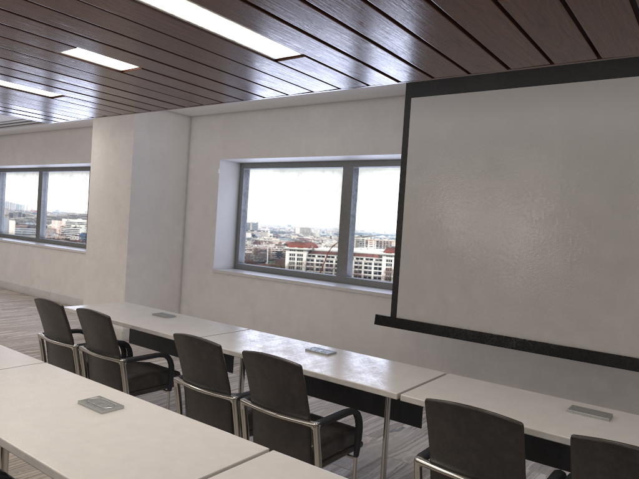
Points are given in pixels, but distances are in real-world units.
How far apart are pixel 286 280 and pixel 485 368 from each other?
2444 mm

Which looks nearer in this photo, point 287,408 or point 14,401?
point 14,401

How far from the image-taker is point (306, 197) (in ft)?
22.4

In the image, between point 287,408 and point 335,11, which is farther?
point 287,408

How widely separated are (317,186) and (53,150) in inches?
215

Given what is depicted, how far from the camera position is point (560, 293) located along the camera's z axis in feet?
13.3

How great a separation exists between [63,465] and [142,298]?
5551mm

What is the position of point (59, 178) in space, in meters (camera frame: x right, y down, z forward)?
(-4.81, -1.13, 10.24)

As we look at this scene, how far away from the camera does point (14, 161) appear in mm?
10419

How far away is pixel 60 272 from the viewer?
30.8ft

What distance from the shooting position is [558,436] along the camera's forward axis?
2.22m

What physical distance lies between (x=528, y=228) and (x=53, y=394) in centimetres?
338

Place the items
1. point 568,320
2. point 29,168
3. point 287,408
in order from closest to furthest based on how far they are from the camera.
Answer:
1. point 287,408
2. point 568,320
3. point 29,168

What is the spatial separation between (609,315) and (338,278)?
10.3 ft

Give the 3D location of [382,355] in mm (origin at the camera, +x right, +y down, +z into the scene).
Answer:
(647, 1180, 5654)

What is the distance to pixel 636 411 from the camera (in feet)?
14.1

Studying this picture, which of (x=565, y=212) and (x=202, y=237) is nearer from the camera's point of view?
(x=565, y=212)

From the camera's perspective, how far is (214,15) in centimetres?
249

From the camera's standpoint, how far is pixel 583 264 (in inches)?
156

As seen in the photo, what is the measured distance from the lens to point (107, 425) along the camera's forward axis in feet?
6.64

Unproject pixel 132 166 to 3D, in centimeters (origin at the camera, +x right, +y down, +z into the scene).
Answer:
(-229, -90, 679)

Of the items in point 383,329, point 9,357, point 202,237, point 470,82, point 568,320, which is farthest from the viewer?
point 202,237

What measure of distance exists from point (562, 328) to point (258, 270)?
161 inches
